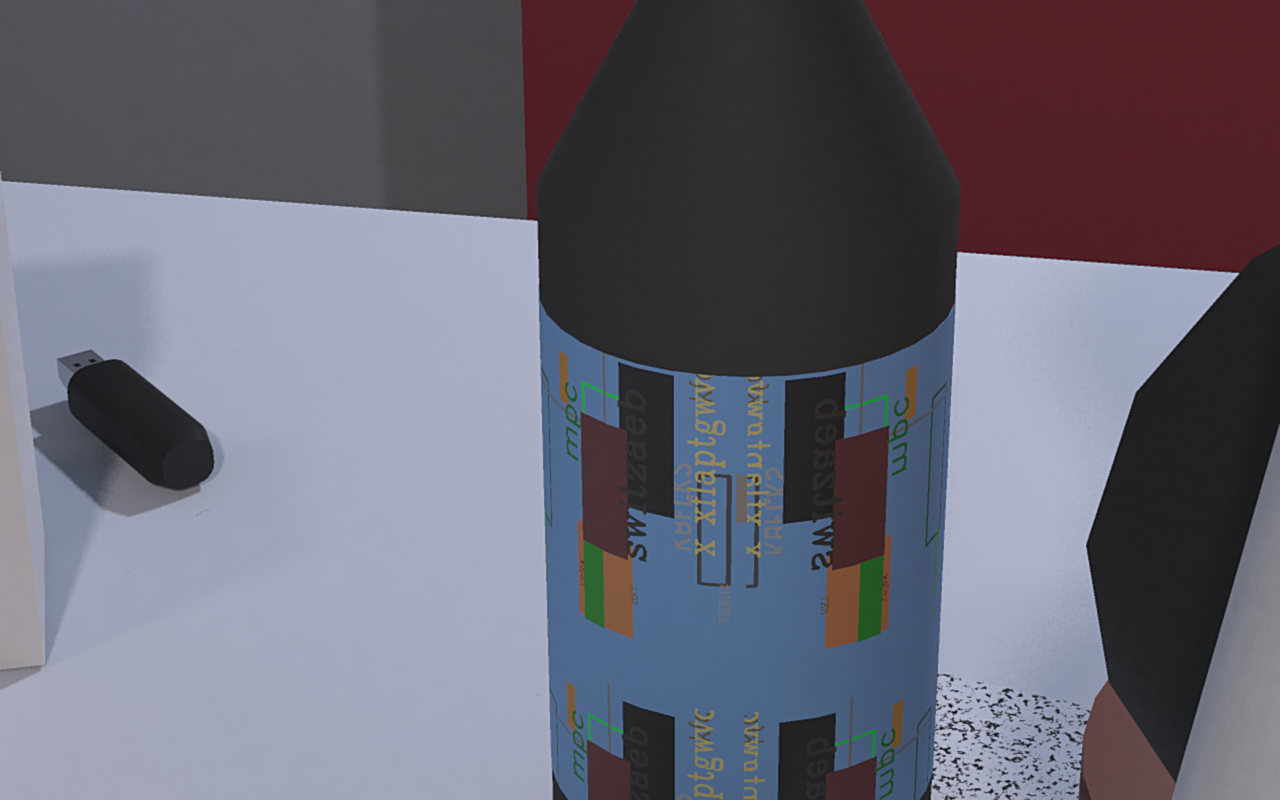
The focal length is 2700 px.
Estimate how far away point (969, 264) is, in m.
0.637
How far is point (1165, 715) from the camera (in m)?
0.202
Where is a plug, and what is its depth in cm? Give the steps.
Pixel: (136, 420)
Edge pixels: (109, 447), (157, 388)
Size in pixels = √((157 − 109)² + (447 − 388)²) = 76 px
Actual size ≈ 1.5 cm
Distance from the camera = focal length × actual size / size in pixels = 2700 × 1.5 / 76 = 53.3 cm
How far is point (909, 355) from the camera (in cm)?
37.3
